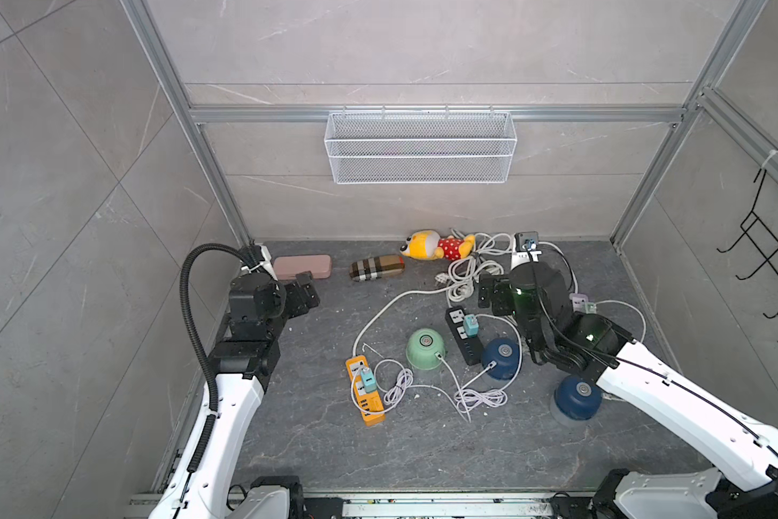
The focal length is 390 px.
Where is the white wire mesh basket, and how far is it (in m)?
(379, 153), 0.901 m
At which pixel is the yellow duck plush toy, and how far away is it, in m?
(426, 243), 1.115 m
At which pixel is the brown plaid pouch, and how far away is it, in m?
(371, 269), 1.123 m
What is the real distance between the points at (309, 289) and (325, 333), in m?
0.347
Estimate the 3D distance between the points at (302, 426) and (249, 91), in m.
0.778
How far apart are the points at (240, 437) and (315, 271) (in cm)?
68.2
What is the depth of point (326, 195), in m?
1.133
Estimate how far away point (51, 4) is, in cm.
60.4
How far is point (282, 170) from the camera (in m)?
1.082
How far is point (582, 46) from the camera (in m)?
0.827
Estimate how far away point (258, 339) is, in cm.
57.7
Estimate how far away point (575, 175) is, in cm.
108.8
